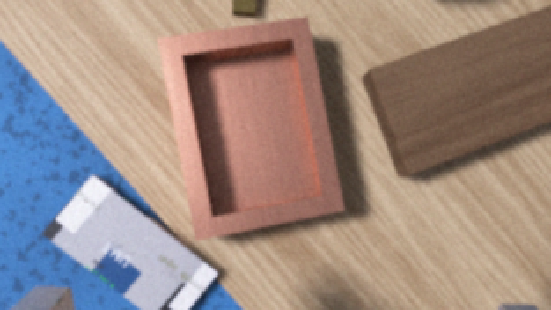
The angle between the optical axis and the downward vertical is 4 deg.
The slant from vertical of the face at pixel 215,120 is 90 deg.
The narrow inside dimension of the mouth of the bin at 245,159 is 4.7 centimeters.
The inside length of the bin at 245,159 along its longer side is 6.9 centimeters.
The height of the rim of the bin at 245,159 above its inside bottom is 1.5 centimeters.
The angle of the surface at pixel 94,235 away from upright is 90 deg.
